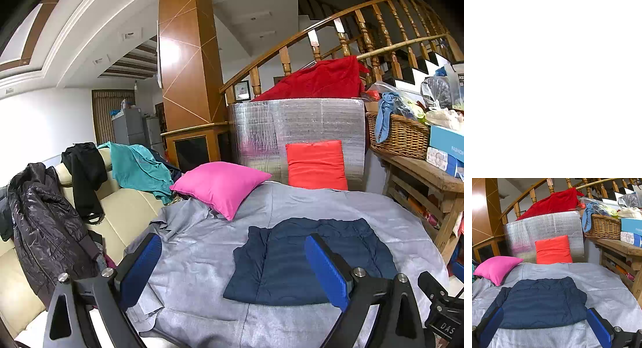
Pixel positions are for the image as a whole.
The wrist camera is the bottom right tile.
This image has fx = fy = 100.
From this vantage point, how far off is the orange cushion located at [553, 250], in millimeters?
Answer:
1123 mm
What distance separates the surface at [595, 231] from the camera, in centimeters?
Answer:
80.8 cm
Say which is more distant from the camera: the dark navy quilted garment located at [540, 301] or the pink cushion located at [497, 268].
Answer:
the pink cushion
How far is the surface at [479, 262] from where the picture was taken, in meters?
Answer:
1.088 m
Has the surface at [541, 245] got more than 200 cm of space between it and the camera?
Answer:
no
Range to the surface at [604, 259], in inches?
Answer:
48.6 in
